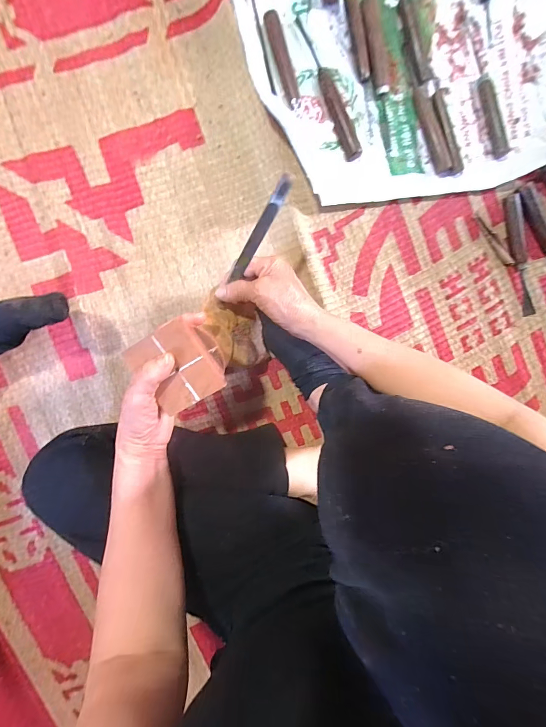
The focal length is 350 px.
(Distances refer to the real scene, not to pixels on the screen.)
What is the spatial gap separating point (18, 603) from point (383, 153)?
2.686 feet

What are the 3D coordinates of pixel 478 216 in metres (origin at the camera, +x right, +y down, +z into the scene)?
(0.286, -0.205, 0.486)

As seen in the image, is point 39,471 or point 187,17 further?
point 187,17

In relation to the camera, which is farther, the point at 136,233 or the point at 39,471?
the point at 136,233

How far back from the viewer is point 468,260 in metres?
0.50

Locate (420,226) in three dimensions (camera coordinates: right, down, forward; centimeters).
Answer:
(20.9, -19.5, 49.5)

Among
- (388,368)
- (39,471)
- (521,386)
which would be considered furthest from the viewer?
(521,386)

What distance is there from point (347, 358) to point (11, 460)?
0.49 meters

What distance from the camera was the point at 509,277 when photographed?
0.51m

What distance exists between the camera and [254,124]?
460 mm

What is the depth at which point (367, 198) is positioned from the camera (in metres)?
0.48

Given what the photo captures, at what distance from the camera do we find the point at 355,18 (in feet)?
1.47

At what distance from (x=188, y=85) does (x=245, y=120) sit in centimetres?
8.6

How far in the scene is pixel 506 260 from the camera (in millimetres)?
500

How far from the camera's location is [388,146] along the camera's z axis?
47.8 cm

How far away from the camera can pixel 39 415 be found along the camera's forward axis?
19.38 inches

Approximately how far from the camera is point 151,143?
1.522 ft

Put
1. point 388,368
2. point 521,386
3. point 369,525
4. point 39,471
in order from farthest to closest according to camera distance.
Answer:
point 521,386
point 39,471
point 388,368
point 369,525

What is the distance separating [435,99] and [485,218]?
0.560 feet

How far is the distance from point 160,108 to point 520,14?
1.620 ft

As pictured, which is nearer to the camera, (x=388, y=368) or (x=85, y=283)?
(x=388, y=368)

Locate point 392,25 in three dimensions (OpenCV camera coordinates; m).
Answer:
(0.156, -0.440, 0.453)

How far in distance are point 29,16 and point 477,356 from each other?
0.75m
